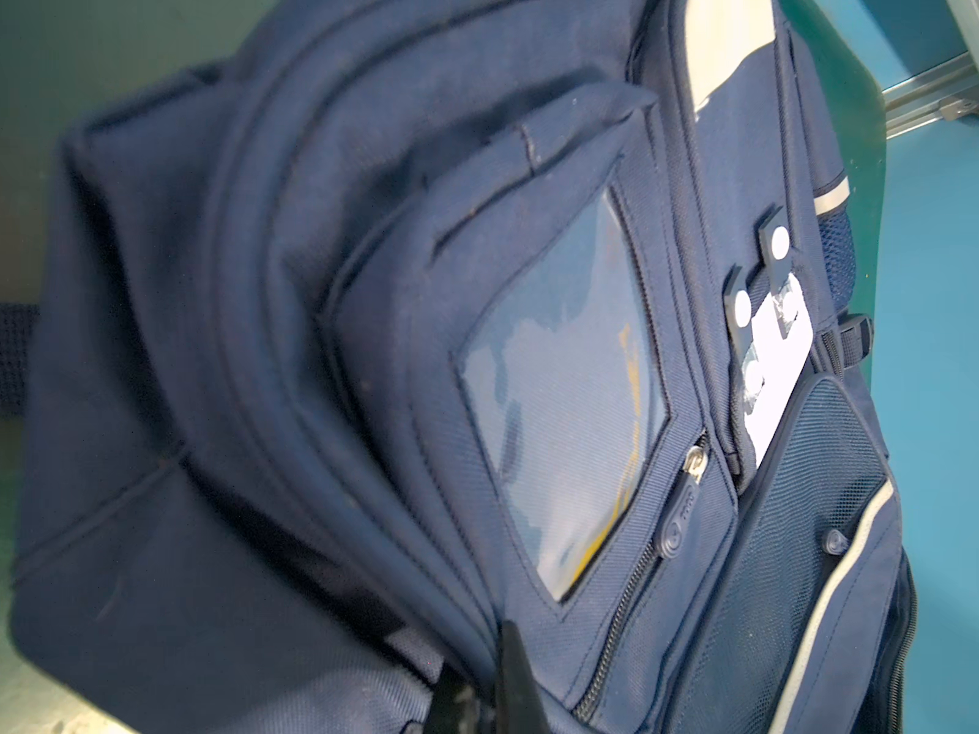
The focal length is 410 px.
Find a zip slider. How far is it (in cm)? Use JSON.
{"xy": [683, 498], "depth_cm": 15.0}
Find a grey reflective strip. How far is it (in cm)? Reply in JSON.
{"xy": [883, 495], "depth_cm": 24.8}
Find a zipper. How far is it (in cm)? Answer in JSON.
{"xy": [662, 548], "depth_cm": 14.6}
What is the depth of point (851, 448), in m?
0.234
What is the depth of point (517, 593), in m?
0.111
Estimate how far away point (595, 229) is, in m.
0.112
